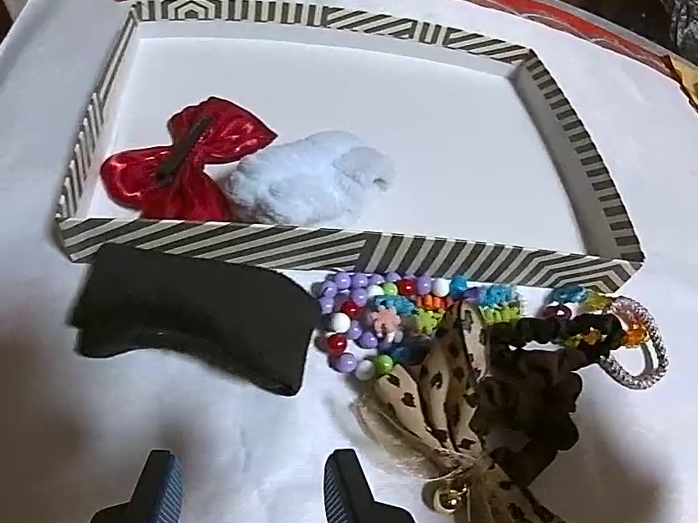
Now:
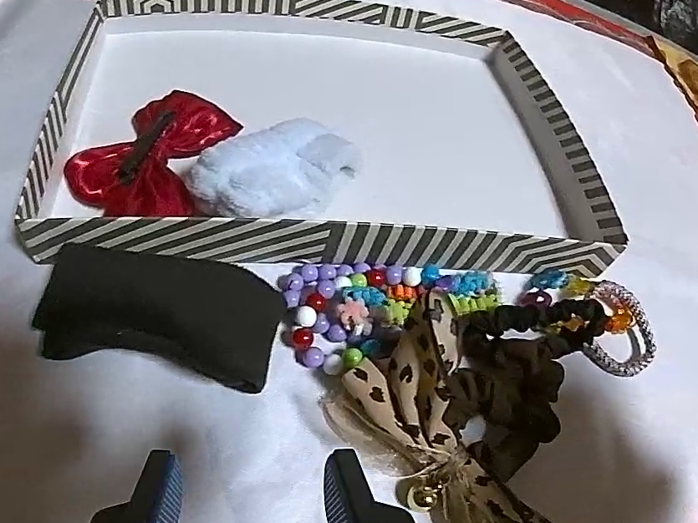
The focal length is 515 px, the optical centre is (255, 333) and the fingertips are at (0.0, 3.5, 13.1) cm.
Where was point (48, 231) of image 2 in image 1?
[88, 230]
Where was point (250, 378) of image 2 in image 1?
[286, 380]
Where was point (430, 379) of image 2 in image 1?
[459, 386]
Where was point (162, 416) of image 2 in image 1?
[196, 416]
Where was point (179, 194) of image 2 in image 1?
[216, 199]
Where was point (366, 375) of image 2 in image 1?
[398, 381]
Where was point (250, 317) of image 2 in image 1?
[285, 321]
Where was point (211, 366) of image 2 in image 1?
[249, 368]
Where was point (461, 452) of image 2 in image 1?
[485, 457]
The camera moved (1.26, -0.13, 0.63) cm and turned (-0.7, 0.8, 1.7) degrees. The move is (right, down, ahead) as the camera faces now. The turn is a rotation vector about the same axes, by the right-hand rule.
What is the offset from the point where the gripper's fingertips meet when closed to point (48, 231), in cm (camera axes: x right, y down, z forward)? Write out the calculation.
Match in image 1: (88, 230)
Lens distortion: too large to triangulate
Depth: about 22.3 cm
Right of the camera: about -9.6 cm
Down from the camera: about -4.8 cm
From the fingertips = (right, down, depth) - fingertips = (-9.6, -4.8, 22.3) - (0.0, 3.5, 13.1) = (-9.6, -8.3, 9.2) cm
Is that point where the fingertips would close? no
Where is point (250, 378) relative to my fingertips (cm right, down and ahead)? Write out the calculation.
Match in image 1: (286, 380)
Lens distortion: small
Corrected for the turn = (286, 380) rotated by (0.7, -0.8, -1.7) degrees = (280, 373)
Parallax in x = 280 - 250 = 30 px
Pixels from centre = 280 - 255 = 25 px
Depth = (focal length * move right - pixels from centre * move ahead) / parallax = (515 * 1.26 - 25 * 0.63) / 30 = (648.9 - 15.75) / 30 = 633.15 / 30 = 21.1 cm
Right of the camera = (x - centre x) * depth / focal length = (250 - 255) * 21.1 / 515 = -0.2 cm
Down from the camera = (y - centre y) * depth / focal length = (378 - 333) * 21.1 / 515 = 1.8 cm
From the fingertips = (right, down, depth) - fingertips = (-0.2, 1.8, 21.1) - (0.0, 3.5, 13.1) = (-0.2, -1.7, 8.0) cm
Is that point where the fingertips would close? no
